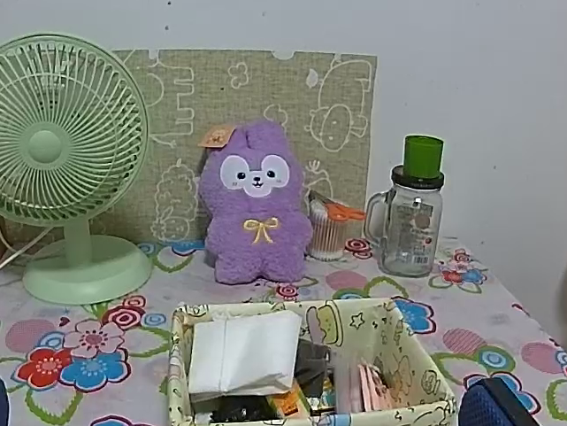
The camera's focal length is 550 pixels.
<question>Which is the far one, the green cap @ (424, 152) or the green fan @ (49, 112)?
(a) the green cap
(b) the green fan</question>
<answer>(a)</answer>
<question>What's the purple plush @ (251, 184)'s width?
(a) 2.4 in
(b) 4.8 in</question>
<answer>(b)</answer>
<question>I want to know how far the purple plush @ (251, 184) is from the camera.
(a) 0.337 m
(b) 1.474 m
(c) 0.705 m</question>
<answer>(c)</answer>
